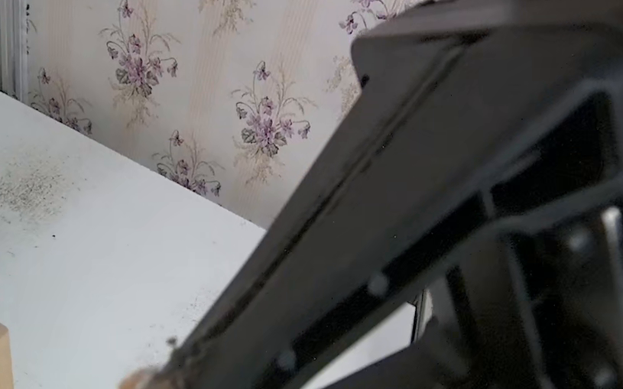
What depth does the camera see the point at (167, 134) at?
0.807 m
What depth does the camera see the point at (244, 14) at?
0.694 m
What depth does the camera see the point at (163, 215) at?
0.703 m
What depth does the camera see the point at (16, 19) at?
0.766 m
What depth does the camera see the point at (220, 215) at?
0.746 m
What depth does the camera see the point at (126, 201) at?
0.697 m
